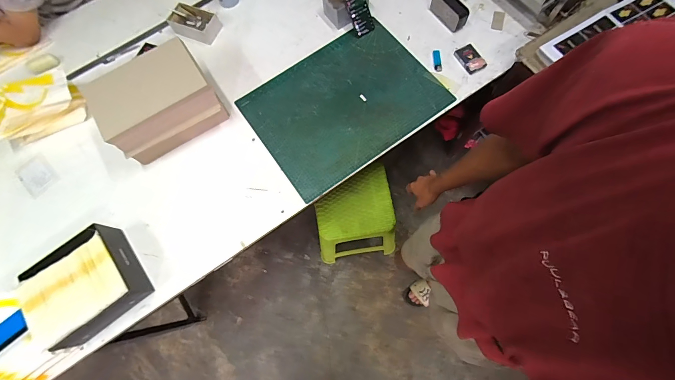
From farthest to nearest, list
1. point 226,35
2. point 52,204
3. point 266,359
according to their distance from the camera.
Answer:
1. point 266,359
2. point 226,35
3. point 52,204

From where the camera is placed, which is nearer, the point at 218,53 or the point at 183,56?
the point at 183,56

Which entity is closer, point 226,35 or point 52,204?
point 52,204

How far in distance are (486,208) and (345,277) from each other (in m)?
1.212

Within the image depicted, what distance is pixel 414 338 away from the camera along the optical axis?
4.739 ft

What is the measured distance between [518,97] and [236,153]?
83.3 cm

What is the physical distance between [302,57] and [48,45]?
3.487ft

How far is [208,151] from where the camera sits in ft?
3.263

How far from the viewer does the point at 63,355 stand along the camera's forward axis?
769mm

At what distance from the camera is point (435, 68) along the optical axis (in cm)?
105.6

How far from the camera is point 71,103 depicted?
3.311ft

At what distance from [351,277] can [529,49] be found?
3.908 feet

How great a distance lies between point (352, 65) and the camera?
1.078 meters

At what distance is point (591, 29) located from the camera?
2.923ft

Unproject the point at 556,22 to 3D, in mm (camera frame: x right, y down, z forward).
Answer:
(756, -579, 1037)

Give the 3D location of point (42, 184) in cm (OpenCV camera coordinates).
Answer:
(-98.7, -1.9, 100.4)

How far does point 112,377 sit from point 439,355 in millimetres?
1559

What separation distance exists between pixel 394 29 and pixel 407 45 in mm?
92

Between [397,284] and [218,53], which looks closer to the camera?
[218,53]

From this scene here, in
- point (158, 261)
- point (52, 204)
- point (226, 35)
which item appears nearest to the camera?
point (158, 261)

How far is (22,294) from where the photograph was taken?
30.32 inches

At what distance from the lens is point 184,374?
1.434m

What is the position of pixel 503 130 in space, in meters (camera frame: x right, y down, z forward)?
(0.232, -0.084, 0.420)
